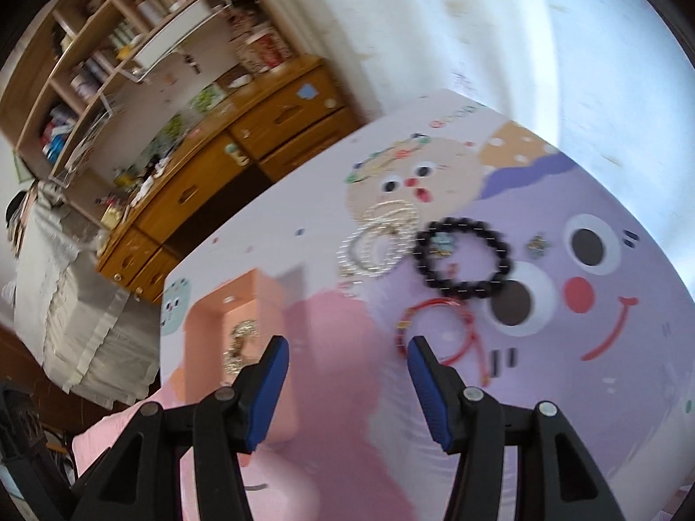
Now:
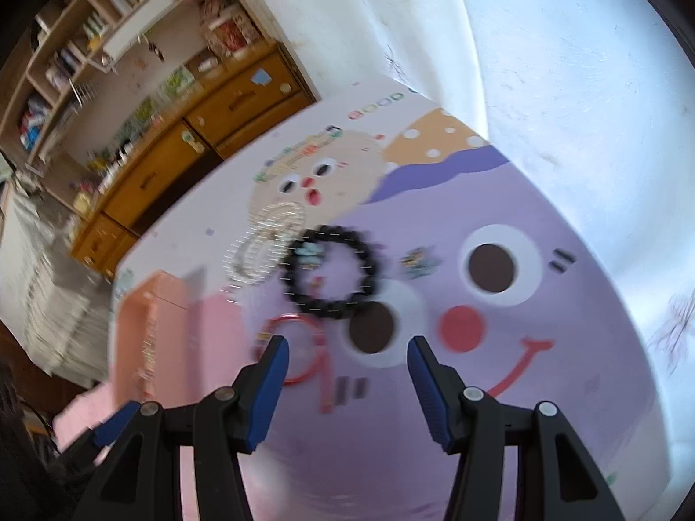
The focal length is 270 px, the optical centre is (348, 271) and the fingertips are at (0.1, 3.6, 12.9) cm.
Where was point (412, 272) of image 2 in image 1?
[535, 253]
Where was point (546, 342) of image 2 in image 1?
[633, 299]
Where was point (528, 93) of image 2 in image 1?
[600, 111]
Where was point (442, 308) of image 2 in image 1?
[561, 280]
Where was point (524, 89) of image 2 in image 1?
[597, 108]
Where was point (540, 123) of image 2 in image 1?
[609, 133]
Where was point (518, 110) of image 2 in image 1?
[592, 122]
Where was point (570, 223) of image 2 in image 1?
[629, 211]
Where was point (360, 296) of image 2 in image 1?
[501, 276]
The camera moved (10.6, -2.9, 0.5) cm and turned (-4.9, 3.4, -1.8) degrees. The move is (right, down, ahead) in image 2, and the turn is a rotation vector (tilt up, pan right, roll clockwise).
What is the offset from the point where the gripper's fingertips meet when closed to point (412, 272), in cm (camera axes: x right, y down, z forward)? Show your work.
Same point in image 1: (535, 253)
Lens distortion: too large to triangulate
Estimated depth ≈ 20.3 cm
Right of the camera ≈ 5.0 cm
Down from the camera ≈ 0.1 cm
From the fingertips = (right, down, depth) − fingertips = (5.0, 0.1, 20.3) − (0.1, 3.6, 12.9) = (4.9, -3.5, 7.4) cm
Between the fingers? no
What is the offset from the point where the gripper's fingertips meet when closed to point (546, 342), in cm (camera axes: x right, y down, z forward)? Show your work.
Same point in image 1: (633, 299)
Lens distortion: large, but it mostly cancels out here
Corrected for the turn = (633, 299) rotated by (4.9, -3.4, 1.8) degrees = (599, 283)
Parallax in y = 283 − 342 = -59 px
Pixels from centre = 283 − 271 = 12 px
Depth = (focal length × move down − pixels from centre × move ahead) / parallax = (270 × (-2.9) − 12 × 0.5) / (-59) = (-783 − 6) / (-59) = -789 / (-59) = 13.4 cm
Right of the camera ≈ 12.7 cm
Down from the camera ≈ 4.6 cm
From the fingertips = (right, down, depth) − fingertips = (12.7, 4.6, 13.4) − (0.1, 3.6, 12.9) = (12.6, 1.0, 0.5) cm
Between the fingers? no
